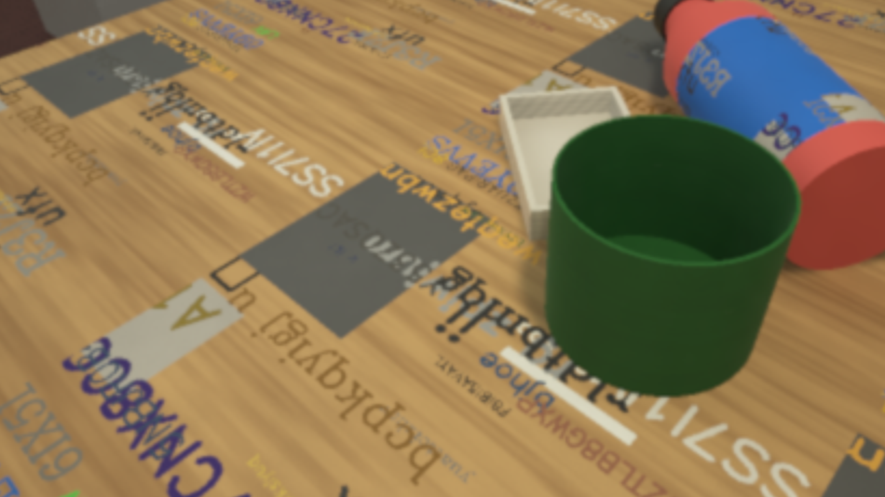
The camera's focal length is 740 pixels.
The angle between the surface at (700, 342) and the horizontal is 90 degrees.
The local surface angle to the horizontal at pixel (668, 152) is 90 degrees.
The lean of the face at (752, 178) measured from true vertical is 0 degrees.
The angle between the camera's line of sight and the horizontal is 43 degrees.
